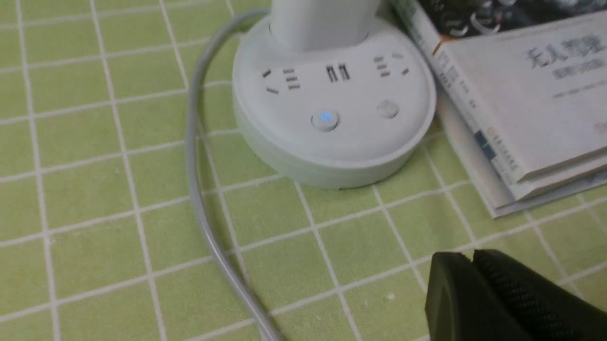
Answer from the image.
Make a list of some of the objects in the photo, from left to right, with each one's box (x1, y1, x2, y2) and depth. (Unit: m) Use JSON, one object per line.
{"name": "white round power strip", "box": [232, 17, 436, 188], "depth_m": 0.258}
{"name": "white book", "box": [391, 0, 607, 199], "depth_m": 0.287}
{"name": "white book", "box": [437, 89, 607, 218], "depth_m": 0.274}

